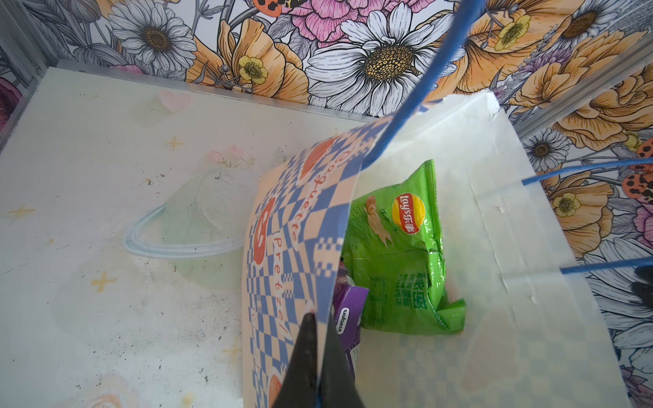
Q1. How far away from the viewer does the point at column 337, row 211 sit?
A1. About 8.5 cm from the camera.

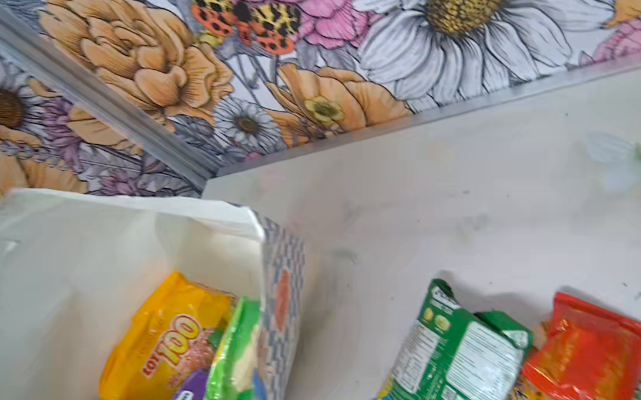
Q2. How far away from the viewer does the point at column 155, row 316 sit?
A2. About 45.0 cm from the camera.

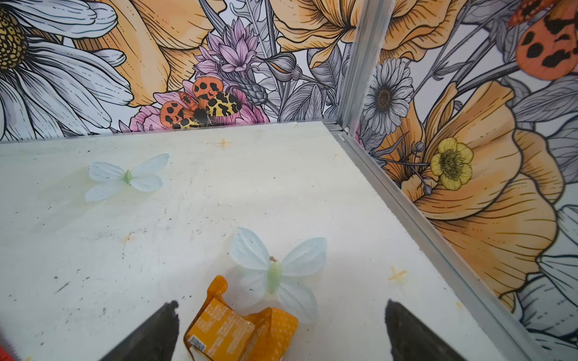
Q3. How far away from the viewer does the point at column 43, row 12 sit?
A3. About 28.2 cm from the camera.

